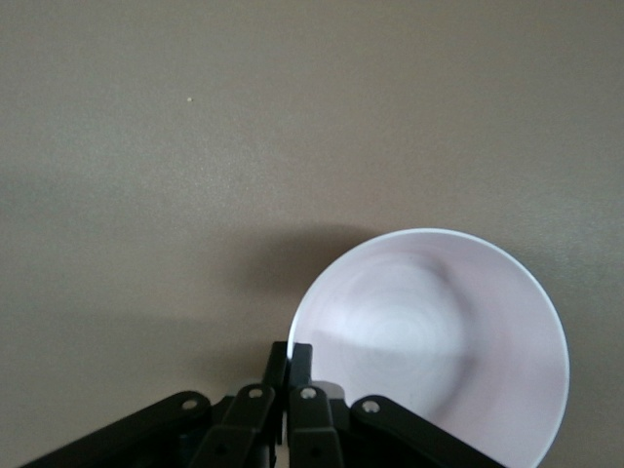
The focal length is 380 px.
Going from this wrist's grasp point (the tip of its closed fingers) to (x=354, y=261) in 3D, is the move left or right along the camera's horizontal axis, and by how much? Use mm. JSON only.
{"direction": "right", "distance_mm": 28}

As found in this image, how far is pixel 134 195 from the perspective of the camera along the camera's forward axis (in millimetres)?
185

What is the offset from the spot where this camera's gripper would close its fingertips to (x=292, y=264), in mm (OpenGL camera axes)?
(-1, 49, -26)

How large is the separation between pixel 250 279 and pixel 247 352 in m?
0.037

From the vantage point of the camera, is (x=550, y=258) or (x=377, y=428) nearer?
(x=377, y=428)

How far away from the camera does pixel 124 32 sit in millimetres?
181

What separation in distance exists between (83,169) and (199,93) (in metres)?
0.068

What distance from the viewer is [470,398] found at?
0.175 meters

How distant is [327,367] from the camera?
182mm

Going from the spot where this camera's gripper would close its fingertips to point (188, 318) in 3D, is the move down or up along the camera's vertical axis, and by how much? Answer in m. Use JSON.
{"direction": "up", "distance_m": 0.022}

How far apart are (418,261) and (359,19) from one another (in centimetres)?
12.2

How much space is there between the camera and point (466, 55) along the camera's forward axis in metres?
0.187

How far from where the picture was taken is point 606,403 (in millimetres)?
198

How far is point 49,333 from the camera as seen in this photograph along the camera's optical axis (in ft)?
0.613

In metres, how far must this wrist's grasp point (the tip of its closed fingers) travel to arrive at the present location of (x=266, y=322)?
0.036

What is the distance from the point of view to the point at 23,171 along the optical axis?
183mm

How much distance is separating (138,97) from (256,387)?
0.148m

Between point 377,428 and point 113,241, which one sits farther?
point 113,241

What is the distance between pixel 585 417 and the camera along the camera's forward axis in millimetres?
198

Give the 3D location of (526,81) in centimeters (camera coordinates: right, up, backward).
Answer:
(10.7, 7.9, -18.9)

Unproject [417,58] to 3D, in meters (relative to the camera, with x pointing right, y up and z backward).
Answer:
(0.051, 0.090, -0.187)

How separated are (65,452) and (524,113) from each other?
0.225 m

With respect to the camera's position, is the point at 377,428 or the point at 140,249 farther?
the point at 140,249

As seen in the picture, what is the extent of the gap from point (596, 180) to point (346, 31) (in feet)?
0.486

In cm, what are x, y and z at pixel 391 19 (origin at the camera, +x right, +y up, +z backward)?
(3.8, 10.8, -18.5)
